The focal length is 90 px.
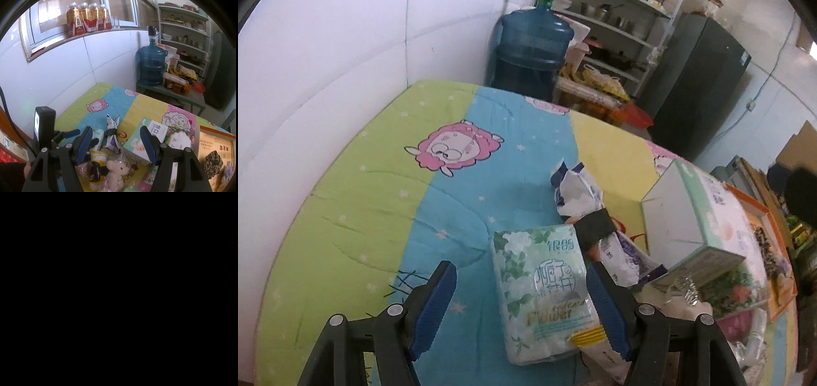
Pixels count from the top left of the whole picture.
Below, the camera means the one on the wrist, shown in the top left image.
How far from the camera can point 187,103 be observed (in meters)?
1.225

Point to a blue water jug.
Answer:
(152, 66)

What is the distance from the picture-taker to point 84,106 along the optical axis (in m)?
0.356

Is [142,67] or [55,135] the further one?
[142,67]

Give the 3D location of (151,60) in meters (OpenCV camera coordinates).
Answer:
(0.318, -0.388, 0.712)

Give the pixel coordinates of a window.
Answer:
(49, 18)

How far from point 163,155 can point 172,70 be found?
1276 millimetres

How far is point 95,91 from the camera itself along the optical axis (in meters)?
0.419

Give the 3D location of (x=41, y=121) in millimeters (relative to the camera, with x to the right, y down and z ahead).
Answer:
(-113, 27, 99)

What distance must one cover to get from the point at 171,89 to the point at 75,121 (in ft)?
2.868

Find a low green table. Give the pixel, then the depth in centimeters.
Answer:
(174, 94), 74.5 centimeters

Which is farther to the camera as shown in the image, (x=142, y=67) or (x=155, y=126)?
(x=142, y=67)

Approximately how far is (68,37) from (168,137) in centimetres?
51.3

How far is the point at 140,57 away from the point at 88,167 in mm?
913

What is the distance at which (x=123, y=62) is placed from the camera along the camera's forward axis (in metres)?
0.636

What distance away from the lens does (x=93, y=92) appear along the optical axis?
1.356ft

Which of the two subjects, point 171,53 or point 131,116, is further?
point 171,53

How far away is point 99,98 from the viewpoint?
1.242ft

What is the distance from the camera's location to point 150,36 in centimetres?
59.3

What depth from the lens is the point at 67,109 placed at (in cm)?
35.7
